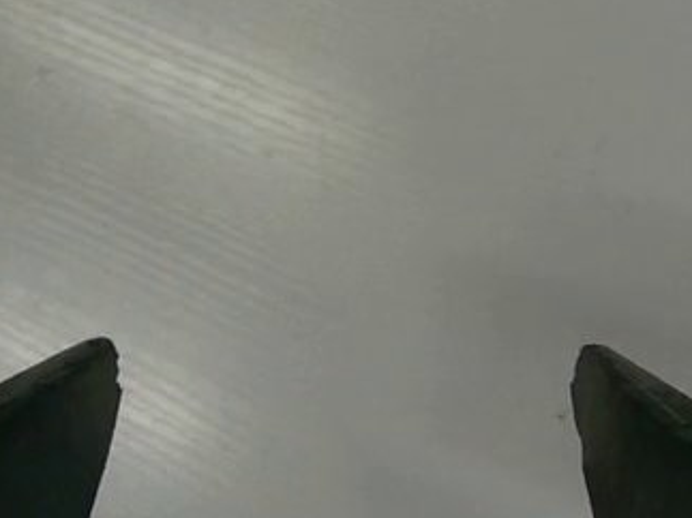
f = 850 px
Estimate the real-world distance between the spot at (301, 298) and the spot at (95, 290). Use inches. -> 2.8in.
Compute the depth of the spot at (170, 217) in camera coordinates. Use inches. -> 11.3in.
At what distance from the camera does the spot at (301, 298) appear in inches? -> 11.0in.
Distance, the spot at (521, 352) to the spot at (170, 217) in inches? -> 4.9in.
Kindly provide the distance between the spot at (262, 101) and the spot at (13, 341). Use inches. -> 4.7in.
